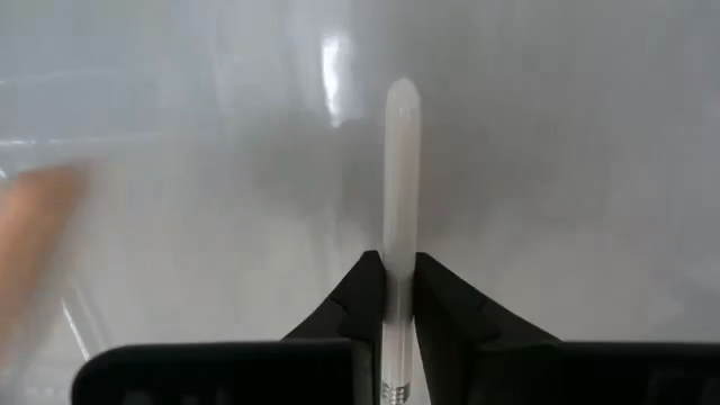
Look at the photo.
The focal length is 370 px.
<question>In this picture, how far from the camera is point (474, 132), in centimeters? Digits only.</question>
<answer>10.7</answer>
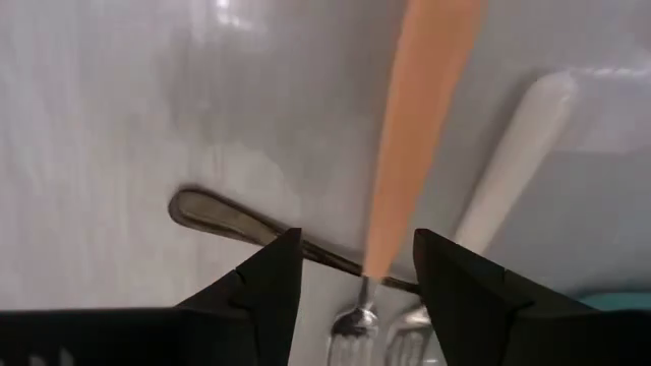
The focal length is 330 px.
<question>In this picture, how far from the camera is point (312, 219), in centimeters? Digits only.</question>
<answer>13.3</answer>
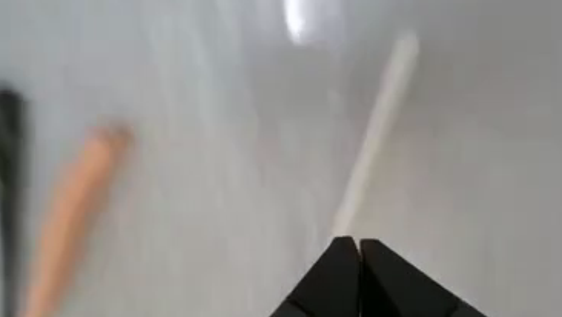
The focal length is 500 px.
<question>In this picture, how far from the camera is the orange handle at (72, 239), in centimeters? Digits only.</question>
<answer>22.4</answer>
